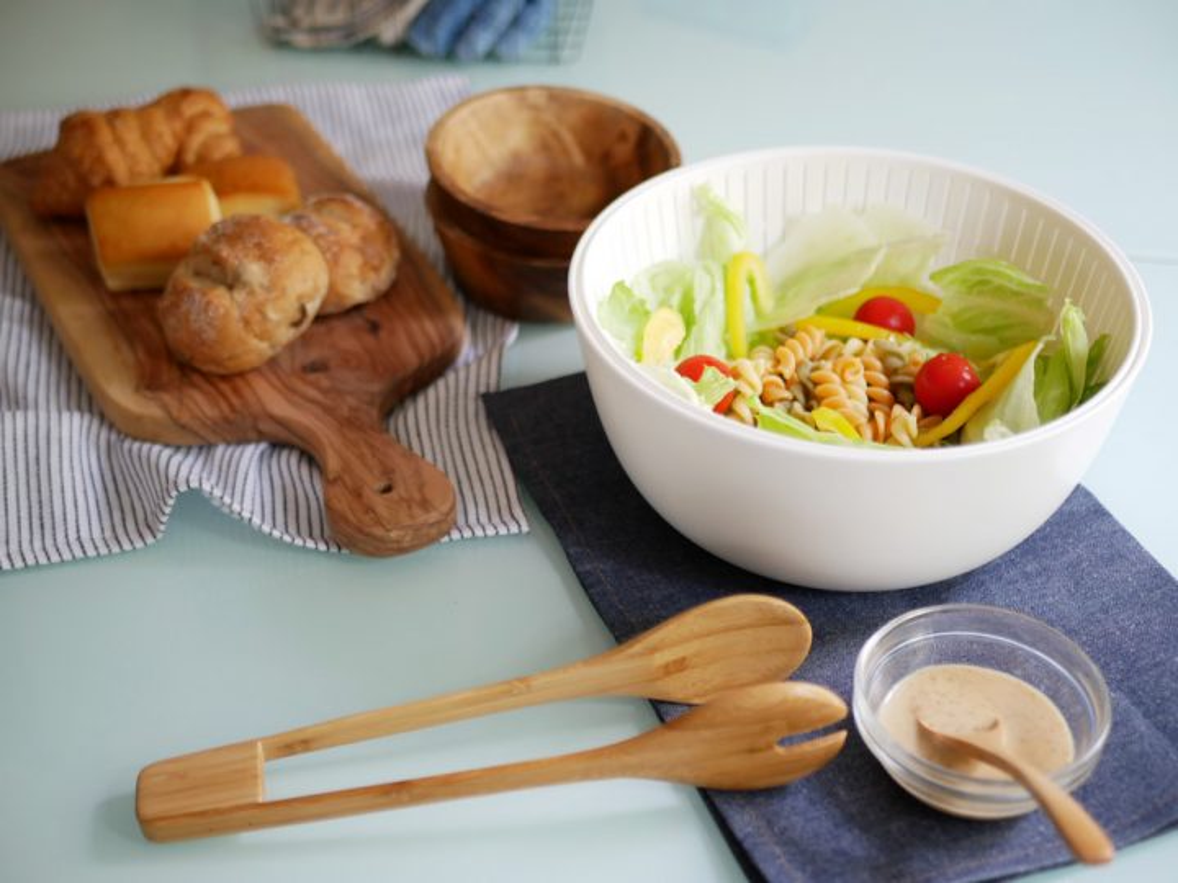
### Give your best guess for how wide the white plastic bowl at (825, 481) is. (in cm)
The white plastic bowl at (825, 481) is roughly 21.0 cm across.

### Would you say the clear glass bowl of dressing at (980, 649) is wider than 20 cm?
No.

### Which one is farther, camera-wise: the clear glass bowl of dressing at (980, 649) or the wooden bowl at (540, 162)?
Between the clear glass bowl of dressing at (980, 649) and the wooden bowl at (540, 162), the more distant from the lens is the wooden bowl.

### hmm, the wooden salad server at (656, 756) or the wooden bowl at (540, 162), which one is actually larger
The bigger of the two, the wooden salad server at (656, 756) or the wooden bowl at (540, 162), is the wooden salad server.

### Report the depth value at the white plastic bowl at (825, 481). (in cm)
The distance between the lens and the white plastic bowl at (825, 481) is 74.4 cm.

